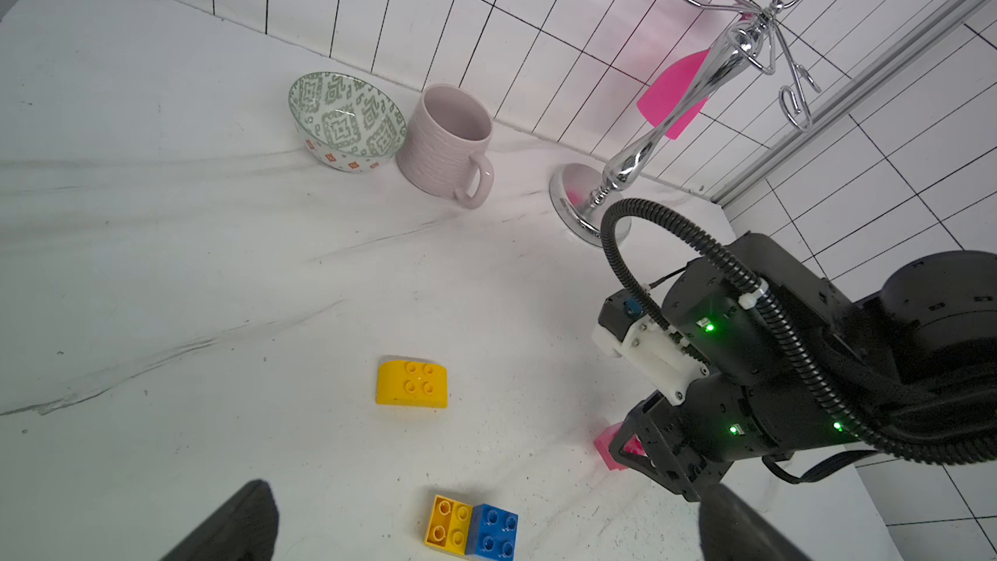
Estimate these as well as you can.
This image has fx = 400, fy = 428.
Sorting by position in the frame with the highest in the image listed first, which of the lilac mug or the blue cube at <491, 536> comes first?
The lilac mug.
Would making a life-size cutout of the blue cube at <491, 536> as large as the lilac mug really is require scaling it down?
No.
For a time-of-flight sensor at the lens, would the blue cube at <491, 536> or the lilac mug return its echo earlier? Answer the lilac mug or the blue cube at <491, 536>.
The blue cube.
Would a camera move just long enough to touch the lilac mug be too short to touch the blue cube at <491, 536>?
No.
